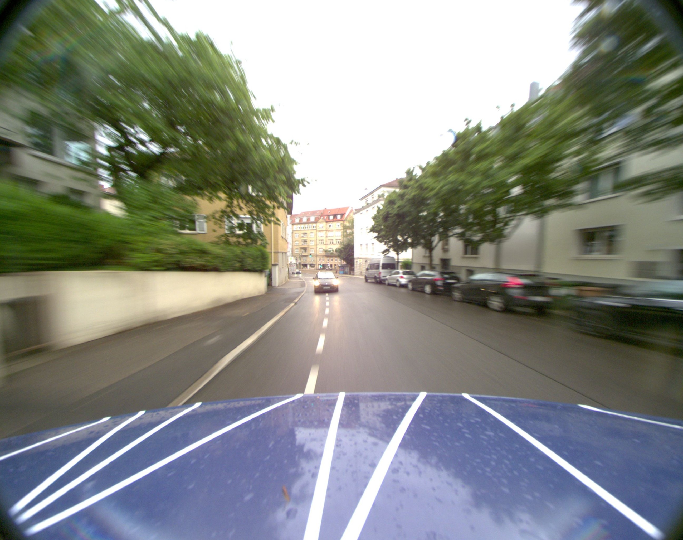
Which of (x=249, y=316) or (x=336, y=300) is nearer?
(x=249, y=316)

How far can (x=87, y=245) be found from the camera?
609 centimetres

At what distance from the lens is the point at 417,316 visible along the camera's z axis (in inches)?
316

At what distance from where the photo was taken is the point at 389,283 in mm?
21456

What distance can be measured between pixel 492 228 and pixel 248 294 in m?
14.5

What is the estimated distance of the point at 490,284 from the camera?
28.9 ft

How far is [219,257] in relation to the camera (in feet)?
29.5

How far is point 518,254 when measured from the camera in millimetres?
16618

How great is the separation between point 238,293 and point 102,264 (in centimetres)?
525

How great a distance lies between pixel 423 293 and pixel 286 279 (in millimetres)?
16482

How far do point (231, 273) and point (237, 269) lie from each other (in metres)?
0.44

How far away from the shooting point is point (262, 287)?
14471 mm

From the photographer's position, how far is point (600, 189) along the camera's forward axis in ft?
38.7

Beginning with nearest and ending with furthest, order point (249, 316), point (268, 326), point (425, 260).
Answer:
point (268, 326), point (249, 316), point (425, 260)

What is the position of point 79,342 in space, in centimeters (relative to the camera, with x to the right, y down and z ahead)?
(-499, 133, 454)

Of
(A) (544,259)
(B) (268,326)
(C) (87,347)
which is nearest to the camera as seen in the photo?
(C) (87,347)

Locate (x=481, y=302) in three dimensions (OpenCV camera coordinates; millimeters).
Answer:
(5315, 1155, 9196)

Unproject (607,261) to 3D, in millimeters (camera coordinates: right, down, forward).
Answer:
(12058, -505, 10927)

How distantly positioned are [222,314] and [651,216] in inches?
658

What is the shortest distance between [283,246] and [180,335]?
62.7 ft

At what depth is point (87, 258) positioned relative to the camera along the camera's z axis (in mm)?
6375

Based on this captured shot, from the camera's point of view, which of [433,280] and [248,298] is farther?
[433,280]

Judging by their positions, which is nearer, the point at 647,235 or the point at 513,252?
the point at 647,235
